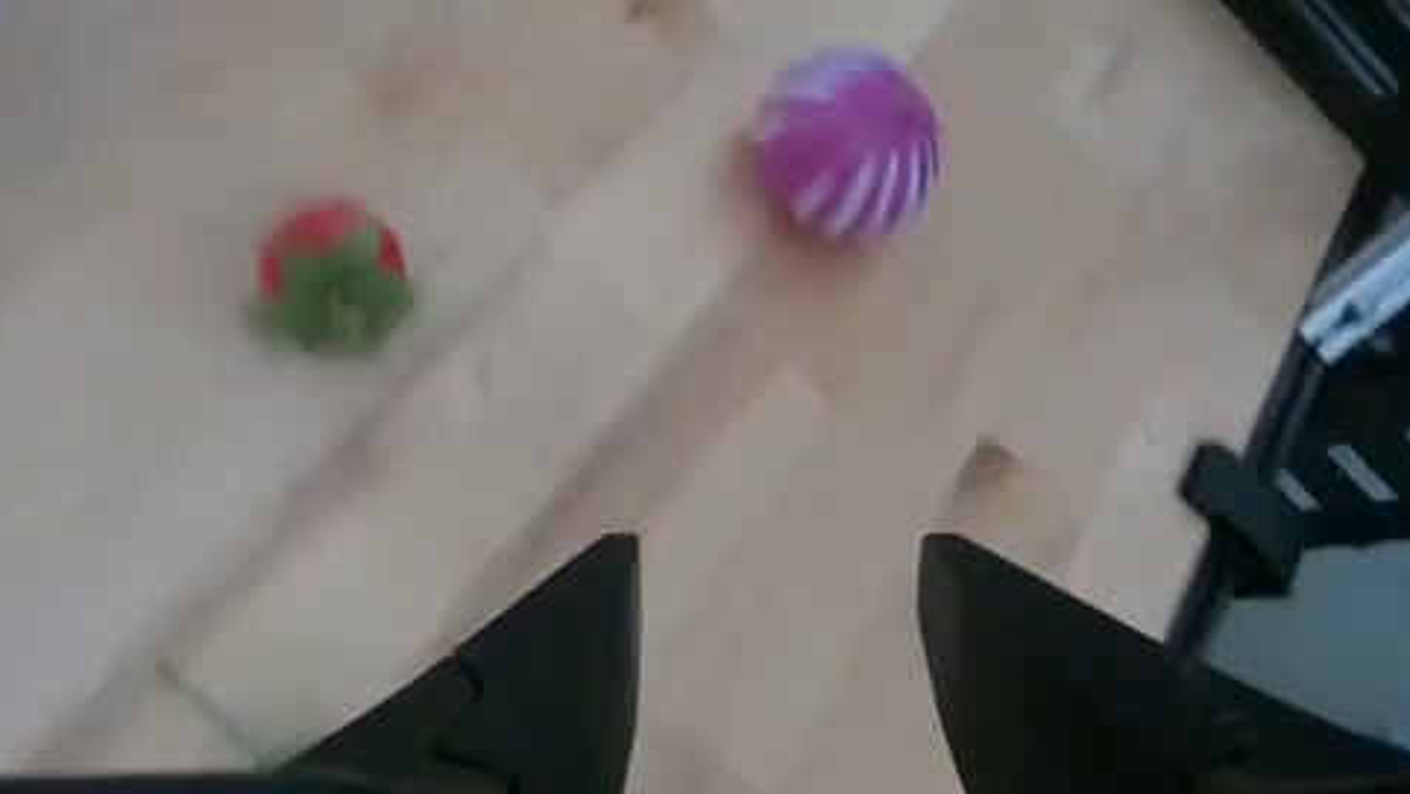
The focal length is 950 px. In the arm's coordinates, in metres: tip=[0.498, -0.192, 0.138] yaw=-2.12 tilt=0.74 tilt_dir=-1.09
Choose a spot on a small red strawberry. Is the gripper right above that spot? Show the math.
Small red strawberry: pixel (332, 268)
Spot straight below the gripper: (506, 634)
Gap right in the image ≈ -0.050 m
Gap up in the image ≈ 0.075 m
Image right, in the arm's axes = (cos(yaw), sin(yaw)) = (cos(-2.12), sin(-2.12)) = (-0.522, -0.853)
Image up, in the arm's axes = (-sin(yaw), cos(yaw)) = (0.853, -0.522)
Move = gap right · image right + gap up · image up = -0.050 · (-0.522, -0.853) + 0.075 · (0.853, -0.522) = (0.090, 0.004) m
Target = tip + move = (0.498, -0.192) + (0.090, 0.004) = (0.588, -0.188) m
Distance to move = √(0.090² + 0.004²) = 0.090 m
Lined up (within 0.02 m)? 0.090 ≥ 0.02, so no
